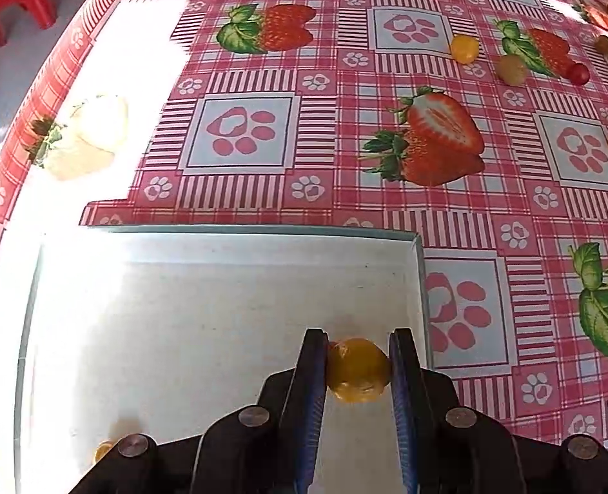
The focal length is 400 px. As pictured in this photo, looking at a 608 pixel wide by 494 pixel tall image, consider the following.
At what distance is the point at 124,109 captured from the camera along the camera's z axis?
27.9 centimetres

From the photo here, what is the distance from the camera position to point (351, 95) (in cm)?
27.0

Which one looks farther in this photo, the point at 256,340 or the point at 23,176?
the point at 23,176

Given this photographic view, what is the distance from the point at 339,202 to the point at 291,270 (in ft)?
0.169

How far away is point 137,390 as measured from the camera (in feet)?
0.627

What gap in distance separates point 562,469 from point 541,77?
329 millimetres

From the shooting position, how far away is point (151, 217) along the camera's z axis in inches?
9.38

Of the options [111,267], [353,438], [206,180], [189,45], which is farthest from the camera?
[189,45]

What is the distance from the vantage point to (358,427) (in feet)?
0.586

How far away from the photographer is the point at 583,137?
24.8 centimetres

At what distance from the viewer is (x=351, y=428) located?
0.586 ft

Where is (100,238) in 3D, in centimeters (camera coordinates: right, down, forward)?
(-11.5, -0.4, 20.3)

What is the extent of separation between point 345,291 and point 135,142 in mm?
185

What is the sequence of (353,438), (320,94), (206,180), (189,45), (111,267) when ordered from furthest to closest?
(189,45) > (320,94) > (206,180) > (111,267) > (353,438)

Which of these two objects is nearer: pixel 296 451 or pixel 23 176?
pixel 296 451

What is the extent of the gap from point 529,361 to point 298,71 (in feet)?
0.835

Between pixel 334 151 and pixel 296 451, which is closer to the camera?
pixel 296 451

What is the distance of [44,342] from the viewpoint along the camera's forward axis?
0.191 metres

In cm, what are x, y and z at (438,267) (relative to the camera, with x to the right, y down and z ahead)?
(7.5, 1.2, 21.3)

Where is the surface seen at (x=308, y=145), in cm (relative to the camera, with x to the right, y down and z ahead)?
(0.2, -6.6, 25.3)

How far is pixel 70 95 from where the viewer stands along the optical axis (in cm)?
26.2

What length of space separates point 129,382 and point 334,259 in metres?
0.132

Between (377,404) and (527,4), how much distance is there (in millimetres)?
425
